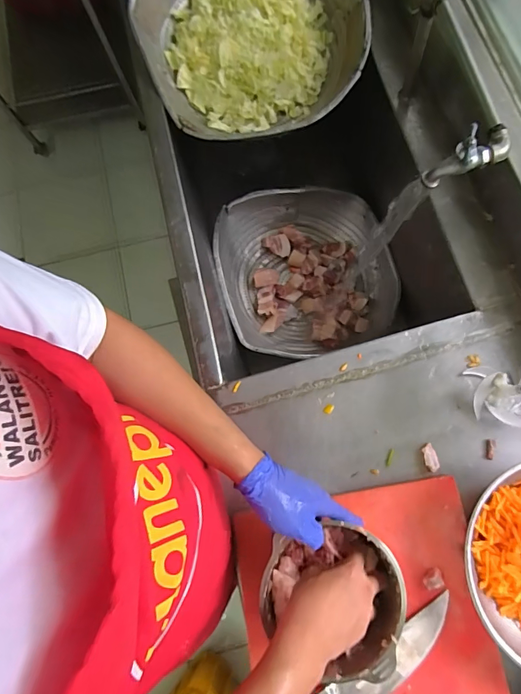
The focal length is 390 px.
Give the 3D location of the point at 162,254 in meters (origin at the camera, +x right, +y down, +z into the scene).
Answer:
(-0.399, -0.389, 1.704)

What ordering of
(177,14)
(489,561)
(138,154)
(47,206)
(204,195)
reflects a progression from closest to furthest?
(489,561) < (177,14) < (204,195) < (138,154) < (47,206)

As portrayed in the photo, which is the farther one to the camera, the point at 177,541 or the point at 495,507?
the point at 495,507

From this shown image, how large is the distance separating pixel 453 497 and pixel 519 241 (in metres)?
0.421

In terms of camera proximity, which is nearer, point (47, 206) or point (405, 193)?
point (405, 193)

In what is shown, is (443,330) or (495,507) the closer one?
(495,507)

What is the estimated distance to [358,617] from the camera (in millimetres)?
446

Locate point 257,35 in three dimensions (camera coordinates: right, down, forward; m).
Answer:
(-0.002, -0.691, 0.881)

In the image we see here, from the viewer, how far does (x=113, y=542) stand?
0.204 meters

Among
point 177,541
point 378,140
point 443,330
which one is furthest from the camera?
point 378,140

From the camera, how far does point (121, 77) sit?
5.180 ft

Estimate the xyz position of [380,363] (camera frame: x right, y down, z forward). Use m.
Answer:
(0.208, 0.028, 0.657)

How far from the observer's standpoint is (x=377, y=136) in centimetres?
105.9

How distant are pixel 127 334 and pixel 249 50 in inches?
30.63

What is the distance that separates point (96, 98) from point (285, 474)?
1.863 m

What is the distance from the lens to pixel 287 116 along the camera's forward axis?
94.4 centimetres

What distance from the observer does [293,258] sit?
3.605 feet

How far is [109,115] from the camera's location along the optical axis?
1.834 m

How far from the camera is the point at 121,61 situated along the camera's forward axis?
1.516 m

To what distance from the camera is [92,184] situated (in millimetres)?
1899

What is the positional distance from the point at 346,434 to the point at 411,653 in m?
0.306

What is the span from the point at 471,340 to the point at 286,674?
534mm

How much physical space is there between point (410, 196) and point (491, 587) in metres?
0.580
